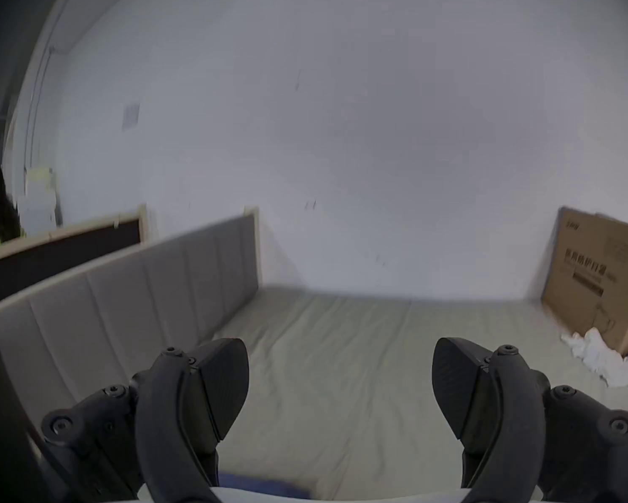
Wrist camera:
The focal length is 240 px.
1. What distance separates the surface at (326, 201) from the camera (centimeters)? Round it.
Approx. 103 cm
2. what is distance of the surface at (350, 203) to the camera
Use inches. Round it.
Approx. 40 in
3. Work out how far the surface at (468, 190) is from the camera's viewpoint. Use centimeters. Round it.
Approx. 85 cm
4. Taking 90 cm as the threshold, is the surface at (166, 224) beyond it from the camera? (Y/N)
Y
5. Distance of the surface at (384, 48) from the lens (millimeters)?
Approx. 754 mm
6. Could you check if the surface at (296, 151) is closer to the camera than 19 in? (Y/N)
N
